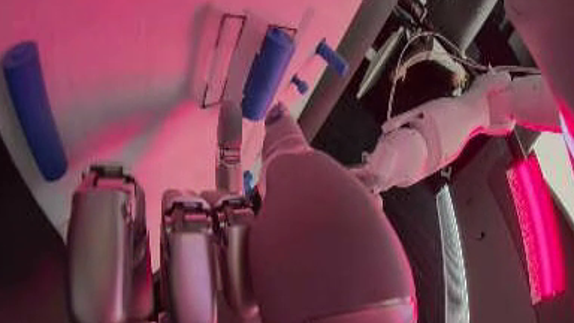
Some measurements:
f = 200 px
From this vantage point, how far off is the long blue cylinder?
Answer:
5.4 inches
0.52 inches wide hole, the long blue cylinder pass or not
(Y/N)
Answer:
N
